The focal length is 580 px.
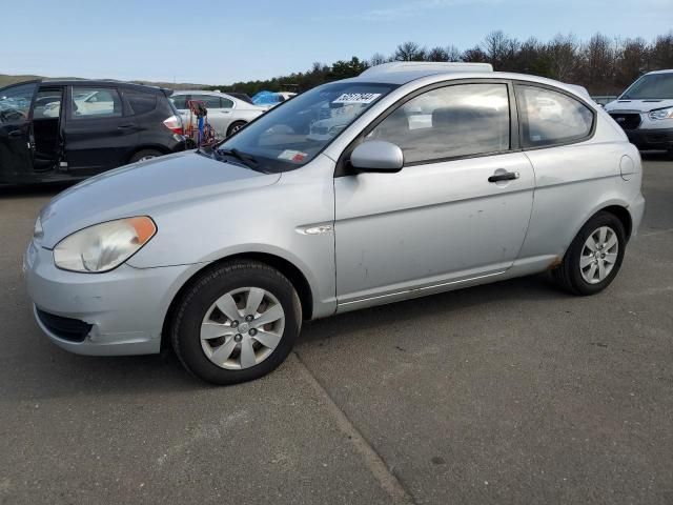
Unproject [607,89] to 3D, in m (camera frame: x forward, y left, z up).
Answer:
(45.28, -21.25, 12.75)

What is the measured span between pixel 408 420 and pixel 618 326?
1.87 metres

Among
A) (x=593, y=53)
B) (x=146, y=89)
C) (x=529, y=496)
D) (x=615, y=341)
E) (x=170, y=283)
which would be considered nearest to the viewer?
(x=529, y=496)

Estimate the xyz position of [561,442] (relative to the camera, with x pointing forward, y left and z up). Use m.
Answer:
(2.55, -0.99, -0.84)

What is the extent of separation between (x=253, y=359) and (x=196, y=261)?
63 cm

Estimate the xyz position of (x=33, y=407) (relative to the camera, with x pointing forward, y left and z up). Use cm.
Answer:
(283, 149, -76)

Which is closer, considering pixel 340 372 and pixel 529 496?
pixel 529 496

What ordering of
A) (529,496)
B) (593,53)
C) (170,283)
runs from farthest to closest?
(593,53) > (170,283) > (529,496)

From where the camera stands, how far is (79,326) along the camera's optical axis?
2797 millimetres

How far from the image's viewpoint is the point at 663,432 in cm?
262

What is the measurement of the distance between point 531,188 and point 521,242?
36 centimetres

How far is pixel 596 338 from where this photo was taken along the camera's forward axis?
3.61m

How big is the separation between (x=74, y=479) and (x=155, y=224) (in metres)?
1.15

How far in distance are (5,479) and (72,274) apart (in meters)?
0.91

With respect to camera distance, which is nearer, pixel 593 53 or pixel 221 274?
pixel 221 274

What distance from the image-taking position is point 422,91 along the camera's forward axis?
3477mm

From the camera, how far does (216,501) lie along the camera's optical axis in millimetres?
2203

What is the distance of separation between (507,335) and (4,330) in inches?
126

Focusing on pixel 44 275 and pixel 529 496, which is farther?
pixel 44 275

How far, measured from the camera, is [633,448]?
8.24ft

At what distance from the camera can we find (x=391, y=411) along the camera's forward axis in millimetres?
2785

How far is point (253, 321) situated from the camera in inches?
118

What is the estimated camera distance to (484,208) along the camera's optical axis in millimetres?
3541
